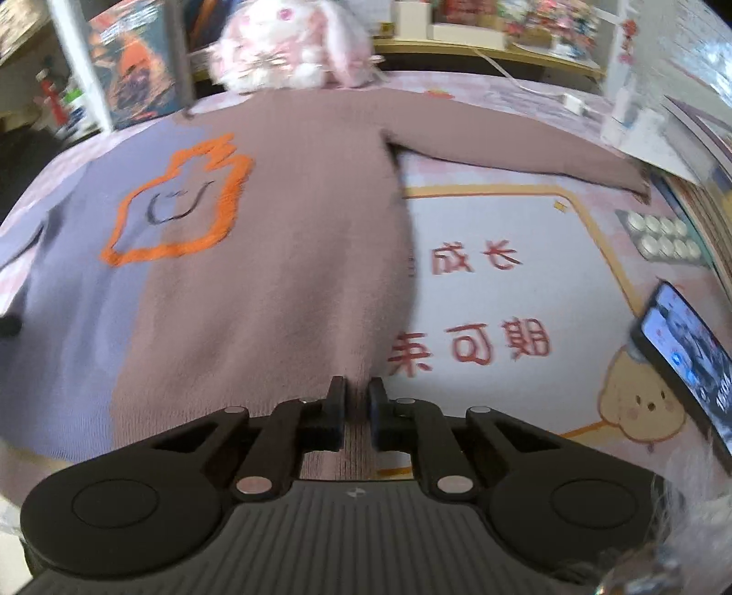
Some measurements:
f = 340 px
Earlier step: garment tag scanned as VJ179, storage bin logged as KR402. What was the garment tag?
VJ179
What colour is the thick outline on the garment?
Orange
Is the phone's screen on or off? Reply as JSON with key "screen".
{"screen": "on"}
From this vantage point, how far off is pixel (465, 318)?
18.7 centimeters
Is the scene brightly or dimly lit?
Brightly lit
